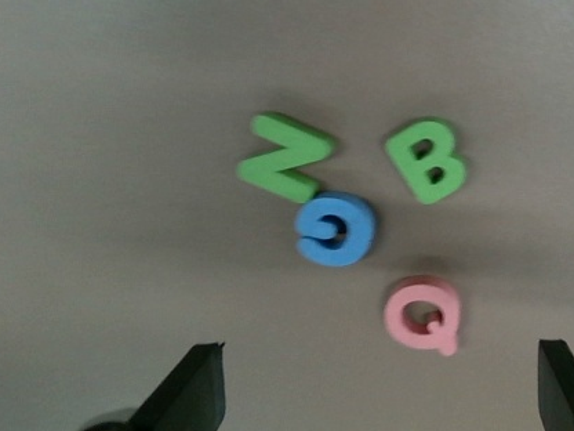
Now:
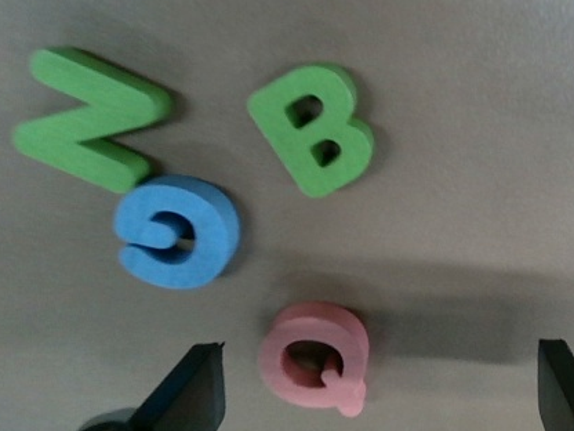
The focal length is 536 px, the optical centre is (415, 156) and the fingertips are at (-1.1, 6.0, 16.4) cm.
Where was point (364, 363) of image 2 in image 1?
[457, 316]
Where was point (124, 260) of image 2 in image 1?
[301, 247]
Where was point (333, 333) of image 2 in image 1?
[436, 295]
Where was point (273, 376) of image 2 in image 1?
[396, 327]
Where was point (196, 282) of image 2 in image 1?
[347, 261]
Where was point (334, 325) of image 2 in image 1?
[437, 289]
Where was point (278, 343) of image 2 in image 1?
[399, 303]
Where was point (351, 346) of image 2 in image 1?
[448, 303]
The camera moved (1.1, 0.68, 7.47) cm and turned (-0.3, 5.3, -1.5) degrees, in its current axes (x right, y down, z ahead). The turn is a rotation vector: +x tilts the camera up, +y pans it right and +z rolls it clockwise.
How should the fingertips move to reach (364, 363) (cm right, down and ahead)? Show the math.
Same point in image 1: (457, 316)
Lens distortion: small
With the camera's turn undone = (457, 316) rotated by (0.3, -5.3, 1.5) degrees = (403, 313)
Disparity in y = 313 - 363 = -50 px
Pixels from centre = 313 - 156 = 157 px
Depth = (focal length * move down - pixels from centre * move ahead) / disparity = (536 * 0.68 - 157 * 7.47) / (-50) = (364.48 - 1172.79) / (-50) = -808.31 / (-50) = 16.2 cm
Right of the camera = (x - centre x) * depth / focal length = (364 - 415) * 16.2 / 536 = -1.5 cm
Down from the camera = (y - centre y) * depth / focal length = (363 - 156) * 16.2 / 536 = 6.3 cm
From the fingertips = (right, down, depth) - fingertips = (-1.5, 6.3, 16.2) - (-1.1, 6.0, 16.4) = (-0.4, 0.3, -0.2) cm
Between the fingers? yes
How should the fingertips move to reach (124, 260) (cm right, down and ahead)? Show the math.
Same point in image 1: (301, 247)
Lens distortion: small
With the camera's turn undone = (301, 247) rotated by (0.3, -5.3, 1.5) degrees = (246, 243)
Disparity in x = 246 - 124 = 122 px
Pixels from centre = 246 - 415 = -169 px
Depth = (focal length * move right - pixels from centre * move ahead) / disparity = (536 * 1.1 - (-169) * 7.47) / 122 = (589.6 - (-1262.43)) / 122 = 1852.03 / 122 = 15.2 cm
Right of the camera = (x - centre x) * depth / focal length = (124 - 415) * 15.2 / 536 = -8.3 cm
Down from the camera = (y - centre y) * depth / focal length = (260 - 156) * 15.2 / 536 = 2.9 cm
From the fingertips = (right, down, depth) - fingertips = (-8.3, 2.9, 15.2) - (-1.1, 6.0, 16.4) = (-7.2, -3.1, -1.2) cm
Between the fingers? no
